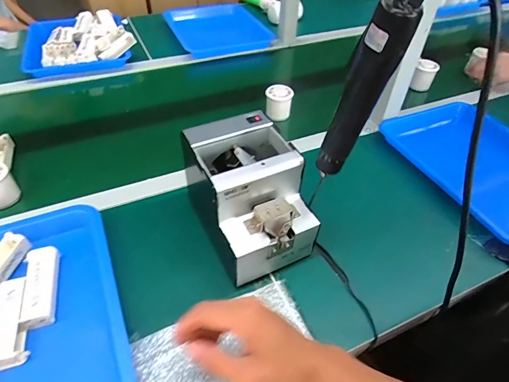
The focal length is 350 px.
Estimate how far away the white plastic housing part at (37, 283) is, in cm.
44.0
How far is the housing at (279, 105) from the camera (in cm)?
74.8
